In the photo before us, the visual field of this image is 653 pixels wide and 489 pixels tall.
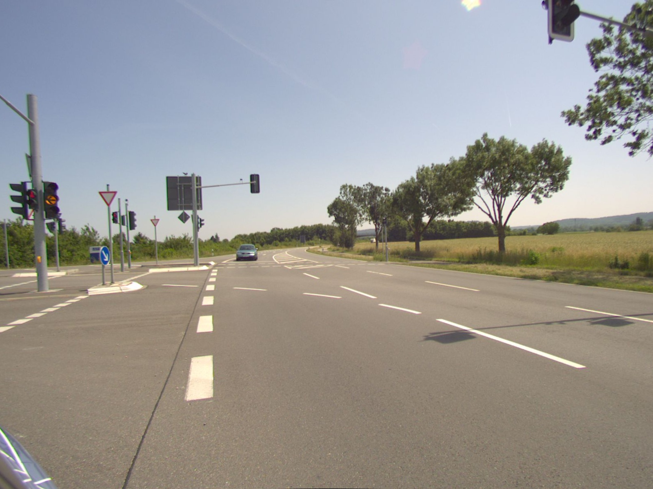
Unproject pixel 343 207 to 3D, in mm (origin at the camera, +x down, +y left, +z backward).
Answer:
(-6305, -3051, -71521)

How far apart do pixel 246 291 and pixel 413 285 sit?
18.8ft

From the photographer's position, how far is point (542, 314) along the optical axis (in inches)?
308

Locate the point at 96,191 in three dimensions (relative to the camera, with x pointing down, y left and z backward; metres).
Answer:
(-1.72, 7.60, -13.61)

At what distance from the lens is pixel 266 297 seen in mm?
11540

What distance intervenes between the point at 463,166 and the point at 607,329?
940 inches

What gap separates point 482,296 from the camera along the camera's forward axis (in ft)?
35.9

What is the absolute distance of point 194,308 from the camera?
381 inches

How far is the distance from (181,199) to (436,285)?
19.8 m

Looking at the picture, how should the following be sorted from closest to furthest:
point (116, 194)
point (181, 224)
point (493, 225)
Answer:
point (116, 194), point (181, 224), point (493, 225)

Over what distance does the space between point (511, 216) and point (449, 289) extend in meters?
20.5

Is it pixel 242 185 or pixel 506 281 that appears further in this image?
pixel 242 185

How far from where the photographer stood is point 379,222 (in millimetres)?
54011

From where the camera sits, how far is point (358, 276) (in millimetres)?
18978

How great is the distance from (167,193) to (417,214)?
23.4 m

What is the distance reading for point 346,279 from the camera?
1729cm

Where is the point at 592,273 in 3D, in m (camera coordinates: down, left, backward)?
(1.47, -13.84, -20.93)

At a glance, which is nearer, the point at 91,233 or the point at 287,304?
the point at 287,304

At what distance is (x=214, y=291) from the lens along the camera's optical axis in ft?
43.2

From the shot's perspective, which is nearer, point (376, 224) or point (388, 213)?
point (388, 213)

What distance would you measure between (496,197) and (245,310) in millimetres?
26484

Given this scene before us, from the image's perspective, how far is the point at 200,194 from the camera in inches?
1102

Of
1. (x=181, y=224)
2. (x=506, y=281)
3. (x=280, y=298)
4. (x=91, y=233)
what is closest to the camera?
(x=280, y=298)
